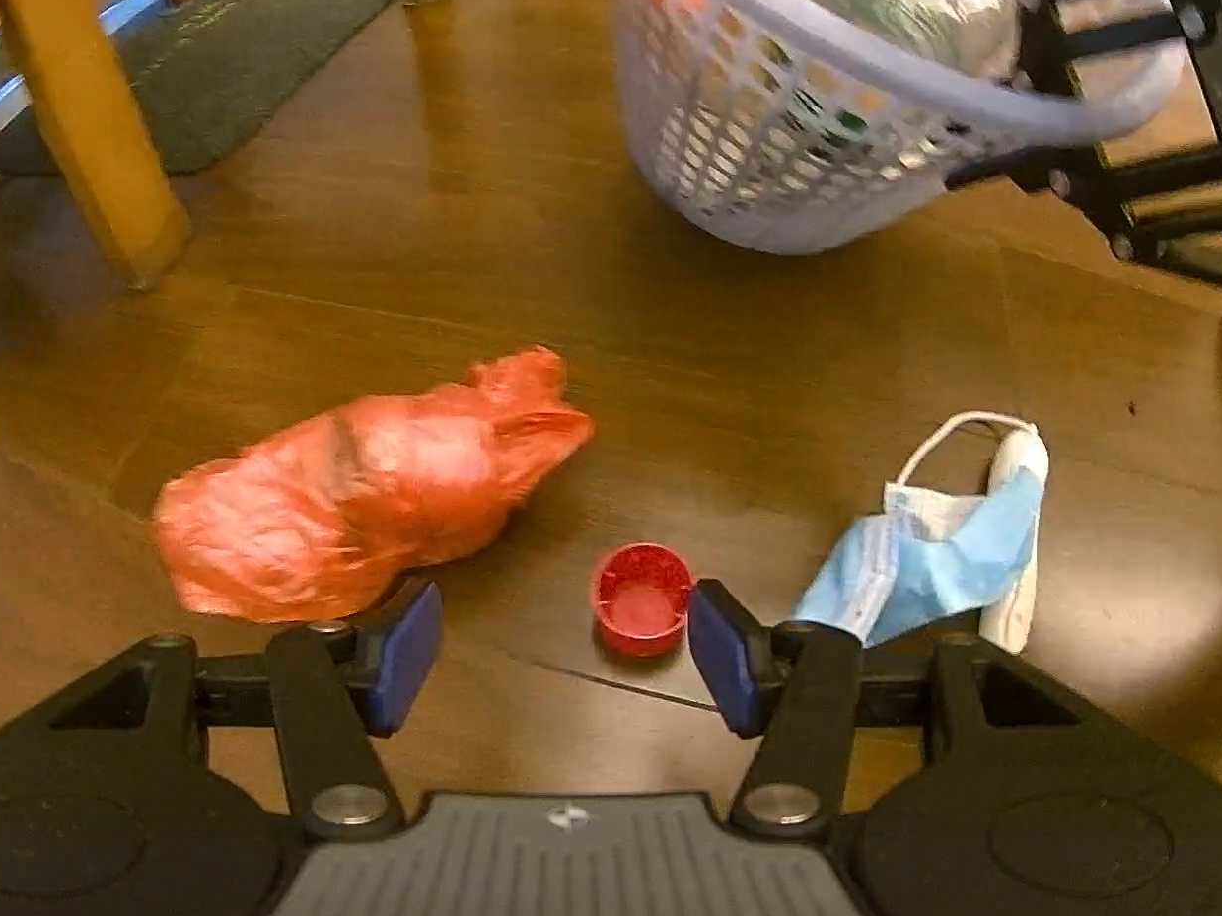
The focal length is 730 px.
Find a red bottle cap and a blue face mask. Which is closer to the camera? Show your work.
Red bottle cap: pixel (641, 597), depth ≈ 25.4 cm
Blue face mask: pixel (930, 548), depth ≈ 20.5 cm
Depths: 20.5 < 25.4
Answer: blue face mask
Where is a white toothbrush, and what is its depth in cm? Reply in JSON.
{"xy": [1010, 621], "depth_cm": 22.7}
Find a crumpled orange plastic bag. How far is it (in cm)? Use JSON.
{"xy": [358, 500], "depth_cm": 22.2}
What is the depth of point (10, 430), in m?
0.321
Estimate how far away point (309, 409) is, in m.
0.317
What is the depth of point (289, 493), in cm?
22.2
